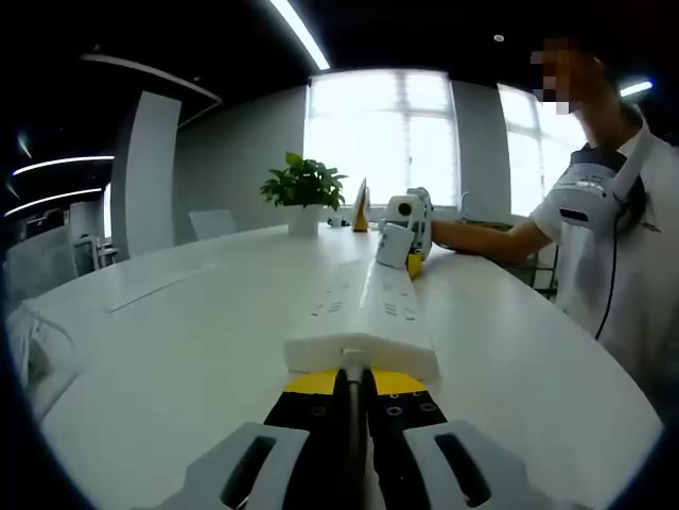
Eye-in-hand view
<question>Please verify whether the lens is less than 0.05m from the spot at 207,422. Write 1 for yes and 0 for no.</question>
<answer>0</answer>
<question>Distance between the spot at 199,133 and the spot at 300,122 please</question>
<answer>~1.76m.</answer>
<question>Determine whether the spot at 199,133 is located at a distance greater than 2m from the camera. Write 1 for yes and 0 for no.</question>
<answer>1</answer>
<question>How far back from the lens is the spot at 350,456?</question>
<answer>~0.07m.</answer>
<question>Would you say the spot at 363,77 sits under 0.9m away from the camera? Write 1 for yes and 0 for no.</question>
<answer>0</answer>
